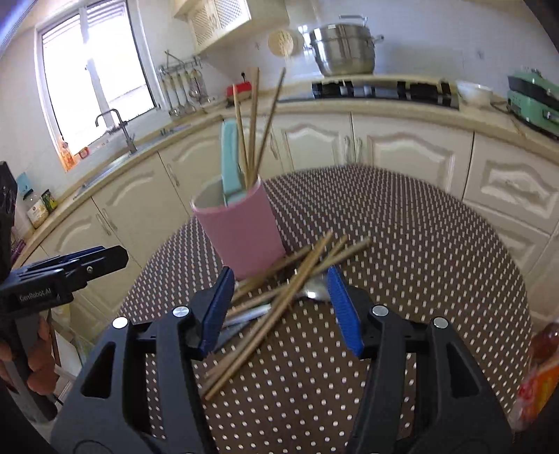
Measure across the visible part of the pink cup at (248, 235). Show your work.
Actual size: about 12.2 cm
Edge pixels: (216, 177), (267, 267)
Size in pixels = sqrt((267 - 216)^2 + (267 - 177)^2) = 103 px
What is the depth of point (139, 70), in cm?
110.8
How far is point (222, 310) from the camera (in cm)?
8.9
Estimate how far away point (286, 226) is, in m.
0.317
